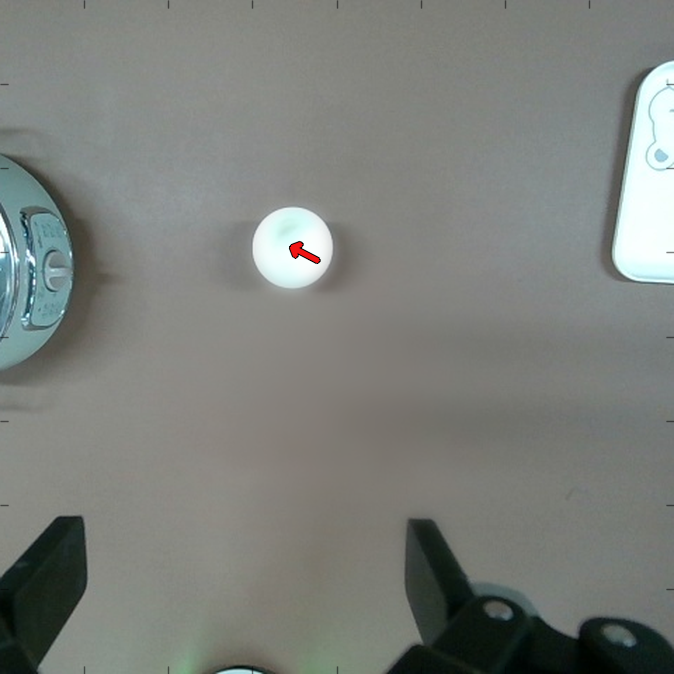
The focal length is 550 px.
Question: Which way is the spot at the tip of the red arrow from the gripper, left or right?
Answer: Right

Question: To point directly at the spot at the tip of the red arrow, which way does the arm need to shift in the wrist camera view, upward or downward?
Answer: Up

